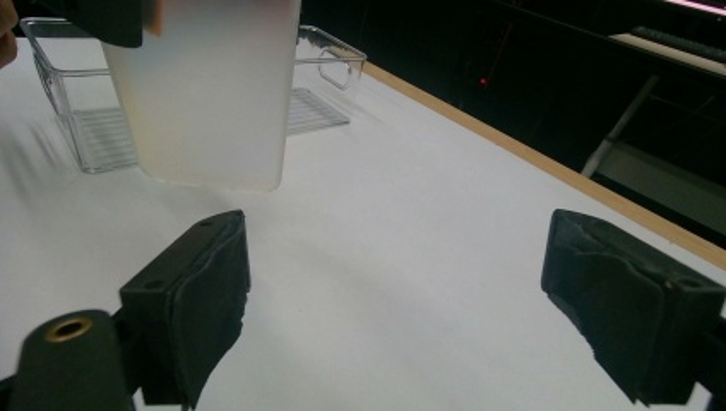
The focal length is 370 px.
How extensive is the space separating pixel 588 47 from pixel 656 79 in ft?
1.720

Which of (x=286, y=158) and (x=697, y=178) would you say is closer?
(x=286, y=158)

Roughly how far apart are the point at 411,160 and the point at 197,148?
235mm

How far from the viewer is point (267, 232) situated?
25.3cm

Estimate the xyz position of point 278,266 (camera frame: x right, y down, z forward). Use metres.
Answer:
(-0.052, 0.038, 0.232)

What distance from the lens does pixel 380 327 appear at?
0.213 meters

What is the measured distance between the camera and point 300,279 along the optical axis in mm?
227

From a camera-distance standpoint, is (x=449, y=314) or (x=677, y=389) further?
(x=449, y=314)

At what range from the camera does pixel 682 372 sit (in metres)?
0.062

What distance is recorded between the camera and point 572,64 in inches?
54.78

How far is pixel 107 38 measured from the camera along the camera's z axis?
12.9cm

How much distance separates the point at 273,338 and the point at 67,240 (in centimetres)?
13.3

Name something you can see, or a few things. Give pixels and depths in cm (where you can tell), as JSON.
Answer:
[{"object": "clear plastic blister tray", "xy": [77, 120]}, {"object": "translucent white phone case", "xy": [206, 95], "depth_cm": 15.8}]

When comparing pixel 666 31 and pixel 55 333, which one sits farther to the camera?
pixel 666 31

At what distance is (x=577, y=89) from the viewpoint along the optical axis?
1.426 metres

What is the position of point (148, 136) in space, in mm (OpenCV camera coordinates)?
(-100, -32, 173)

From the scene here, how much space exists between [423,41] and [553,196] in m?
1.264

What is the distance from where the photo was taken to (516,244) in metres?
0.304
